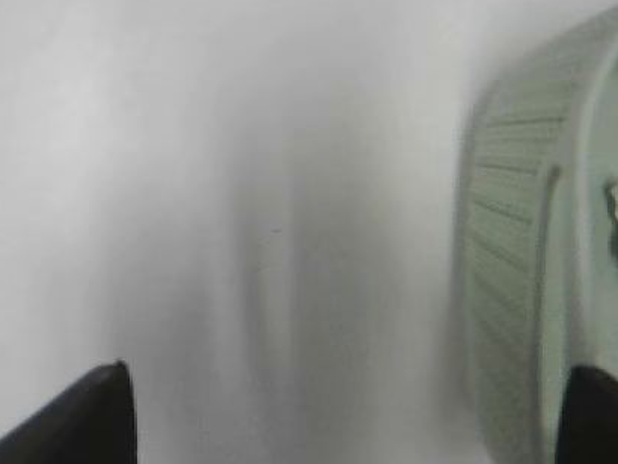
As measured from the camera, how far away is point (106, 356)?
0.209 m

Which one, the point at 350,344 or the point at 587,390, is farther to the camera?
the point at 350,344

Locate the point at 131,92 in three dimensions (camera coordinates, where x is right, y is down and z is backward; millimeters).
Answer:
(-47, -37, -198)

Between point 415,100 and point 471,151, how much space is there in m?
0.023

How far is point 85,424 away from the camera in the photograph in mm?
99

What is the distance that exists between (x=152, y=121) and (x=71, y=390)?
0.106 metres

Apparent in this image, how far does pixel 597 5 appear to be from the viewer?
0.214m

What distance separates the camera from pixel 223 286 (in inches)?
8.28

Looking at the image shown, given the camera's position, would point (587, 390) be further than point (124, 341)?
No

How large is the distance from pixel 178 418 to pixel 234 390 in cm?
1.8

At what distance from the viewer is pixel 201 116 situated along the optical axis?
20.1cm

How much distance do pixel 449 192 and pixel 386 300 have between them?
37 mm

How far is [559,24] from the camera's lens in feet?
0.700

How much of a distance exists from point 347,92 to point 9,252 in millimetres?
101

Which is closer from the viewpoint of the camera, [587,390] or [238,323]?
[587,390]

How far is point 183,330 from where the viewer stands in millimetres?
211

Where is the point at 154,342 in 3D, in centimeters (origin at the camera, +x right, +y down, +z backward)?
(-4.3, 3.1, -21.0)

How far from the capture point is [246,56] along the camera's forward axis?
0.200 metres

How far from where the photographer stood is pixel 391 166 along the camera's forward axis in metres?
0.212

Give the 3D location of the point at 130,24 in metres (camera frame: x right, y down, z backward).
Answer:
(-0.046, -0.054, -0.194)

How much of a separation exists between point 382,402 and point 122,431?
0.124 m
